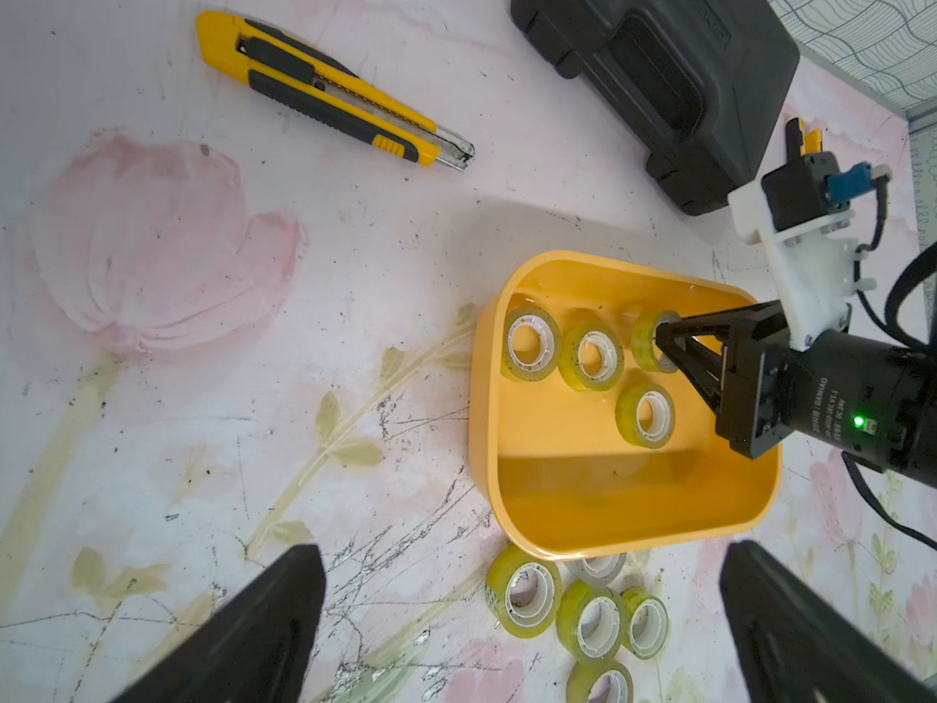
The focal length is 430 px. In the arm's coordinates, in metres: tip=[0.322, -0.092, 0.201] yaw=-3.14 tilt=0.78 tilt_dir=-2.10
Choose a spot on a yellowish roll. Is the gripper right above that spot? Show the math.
Yellowish roll: at (600, 685)
Spot straight below the gripper: (388, 472)
Offset right in the picture: about 0.153 m
Offset up in the picture: about -0.144 m
Picture right, in the arm's axes = (cos(yaw), sin(yaw)) = (cos(-3.14), sin(-3.14)) = (-1.000, -0.002)
Picture up, in the arm's axes = (-sin(yaw), cos(yaw)) = (0.002, -1.000)
Move = offset right * picture right + offset up * picture up = 0.153 * (-1.000, -0.002) + (-0.144) * (0.002, -1.000) = (-0.153, 0.144) m
Goal = tip + move = (0.322, -0.092) + (-0.153, 0.144) = (0.169, 0.052) m
Distance to move = sqrt((-0.153)^2 + 0.144^2) = 0.210 m
Lined up (within 0.02 m)? 0.210 >= 0.02, so no
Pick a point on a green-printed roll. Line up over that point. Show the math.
Green-printed roll: at (525, 580)
Spot straight below the gripper: (388, 472)
Offset right in the picture: about 0.093 m
Offset up in the picture: about -0.070 m
Picture right, in the arm's axes = (cos(yaw), sin(yaw)) = (cos(-3.14), sin(-3.14)) = (-1.000, -0.002)
Picture up, in the arm's axes = (-sin(yaw), cos(yaw)) = (0.002, -1.000)
Move = offset right * picture right + offset up * picture up = 0.093 * (-1.000, -0.002) + (-0.070) * (0.002, -1.000) = (-0.093, 0.070) m
Goal = tip + move = (0.322, -0.092) + (-0.093, 0.070) = (0.229, -0.022) m
Distance to move = sqrt((-0.093)^2 + 0.070^2) = 0.116 m
Lined up before the move (within 0.02 m)? 0.116 >= 0.02, so no
